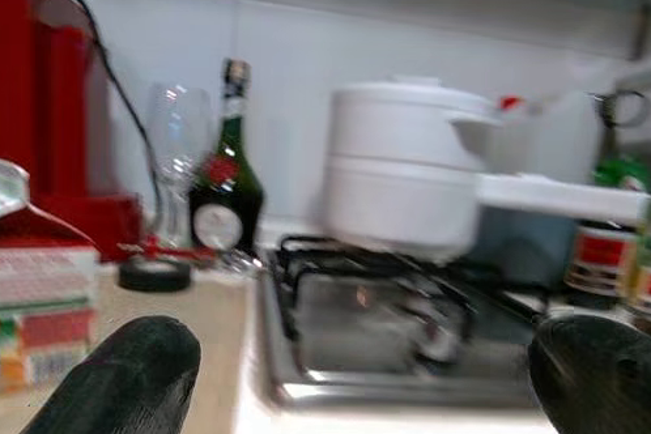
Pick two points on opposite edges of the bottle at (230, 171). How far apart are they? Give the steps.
Actual span: about 22.2 cm
Edge pixels: (217, 249), (249, 68)
Span in the image = sqrt((249 - 217)^2 + (249 - 68)^2) = 184 px
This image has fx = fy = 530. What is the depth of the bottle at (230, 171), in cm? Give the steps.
Distance = focal length * actual span / span in the image = 530 * 22.2 / 184 = 63.9 cm
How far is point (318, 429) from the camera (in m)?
0.261
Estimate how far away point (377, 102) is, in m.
0.532
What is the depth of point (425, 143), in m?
0.520
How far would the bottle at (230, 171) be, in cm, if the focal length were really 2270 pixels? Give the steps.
Distance = focal length * actual span / span in the image = 2270 * 22.2 / 184 = 273.9 cm
